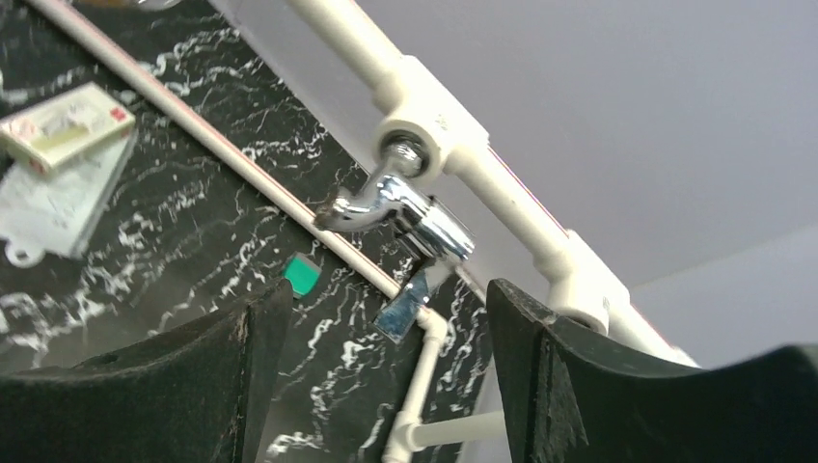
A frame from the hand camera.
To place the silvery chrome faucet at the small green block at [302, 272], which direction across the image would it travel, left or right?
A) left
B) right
A
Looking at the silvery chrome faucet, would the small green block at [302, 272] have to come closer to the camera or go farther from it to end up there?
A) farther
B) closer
B
